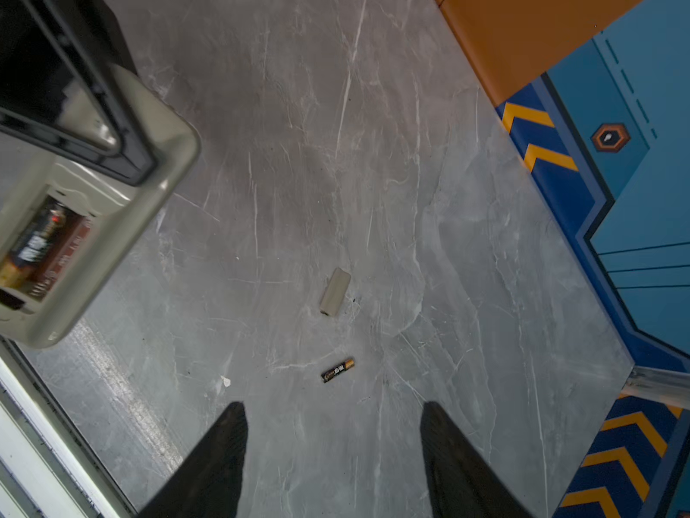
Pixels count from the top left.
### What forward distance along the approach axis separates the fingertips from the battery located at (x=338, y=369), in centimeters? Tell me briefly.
19.4 centimetres more.

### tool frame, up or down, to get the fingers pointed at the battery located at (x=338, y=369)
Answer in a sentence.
Move down.

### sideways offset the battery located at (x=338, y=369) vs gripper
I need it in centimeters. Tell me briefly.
Maybe 0.3 centimetres to the right.

